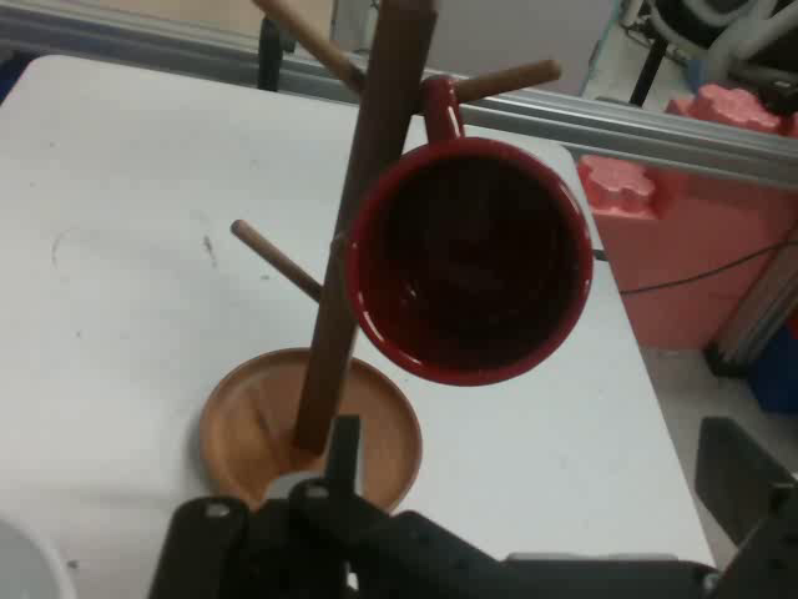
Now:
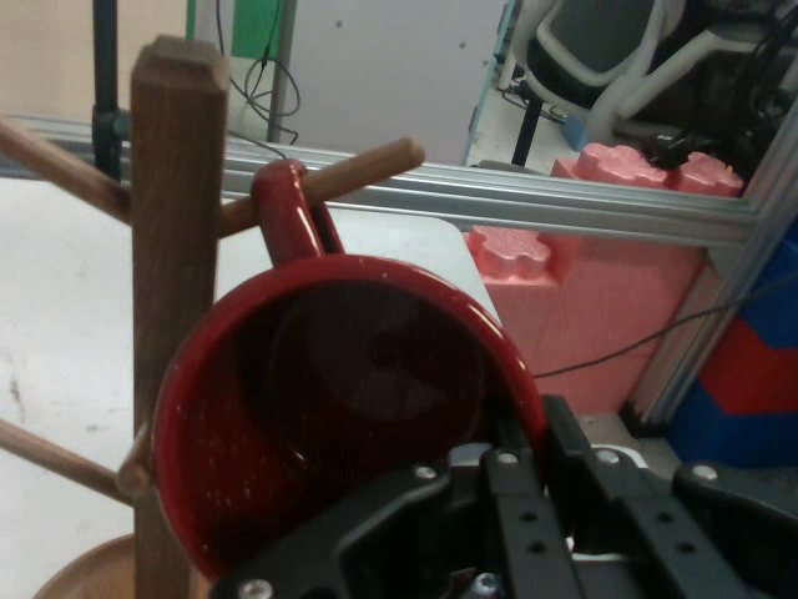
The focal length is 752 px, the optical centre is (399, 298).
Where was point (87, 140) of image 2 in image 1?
[254, 50]
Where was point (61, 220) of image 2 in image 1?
[236, 116]
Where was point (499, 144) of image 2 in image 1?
[617, 82]
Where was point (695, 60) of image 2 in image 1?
out of view
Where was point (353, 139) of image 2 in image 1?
[477, 65]
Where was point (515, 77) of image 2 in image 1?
[641, 15]
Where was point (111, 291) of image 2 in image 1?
[277, 177]
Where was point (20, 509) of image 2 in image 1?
[217, 326]
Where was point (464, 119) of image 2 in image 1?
[585, 52]
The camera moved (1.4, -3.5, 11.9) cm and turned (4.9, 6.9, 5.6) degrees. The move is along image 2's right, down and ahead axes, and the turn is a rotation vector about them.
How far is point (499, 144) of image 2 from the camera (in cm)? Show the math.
Match in image 1: (617, 82)
Lens distortion: small
Without the rotation = (617, 82) rotated by (-4.9, -6.9, -5.6) degrees = (500, 140)
Disparity in y = 140 - 144 = -4 px, too small to triangulate
Estimated depth: about 243.8 cm
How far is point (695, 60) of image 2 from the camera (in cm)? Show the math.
Match in image 1: out of view, so can't triangulate
Estimated depth: about 133.4 cm
